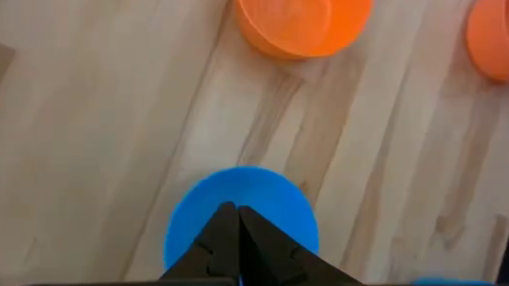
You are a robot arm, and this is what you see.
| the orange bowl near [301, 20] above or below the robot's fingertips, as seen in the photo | above |
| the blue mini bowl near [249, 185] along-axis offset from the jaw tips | 5.0 inches |
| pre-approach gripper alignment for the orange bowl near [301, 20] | 2.8 inches to the right, 3.2 inches up |
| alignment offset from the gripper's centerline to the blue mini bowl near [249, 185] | 0.7 inches to the right, 1.8 inches down |
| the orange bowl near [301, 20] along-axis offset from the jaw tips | 8.7 inches |
